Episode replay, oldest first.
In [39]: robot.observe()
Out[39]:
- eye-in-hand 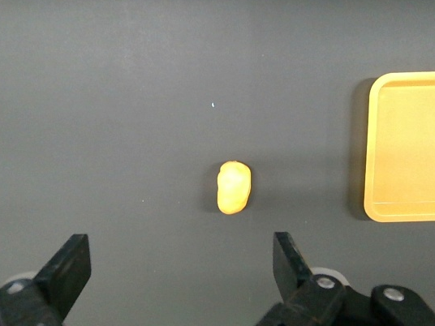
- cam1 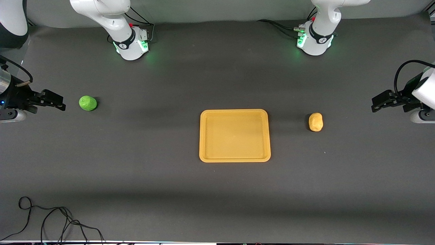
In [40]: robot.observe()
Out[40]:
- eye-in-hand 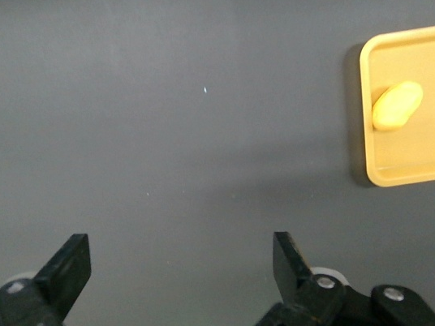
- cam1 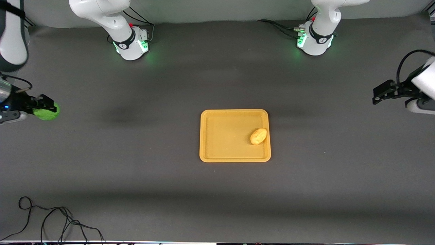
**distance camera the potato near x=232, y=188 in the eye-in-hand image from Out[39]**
528 millimetres.

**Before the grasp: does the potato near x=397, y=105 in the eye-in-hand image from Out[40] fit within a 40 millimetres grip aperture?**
No.

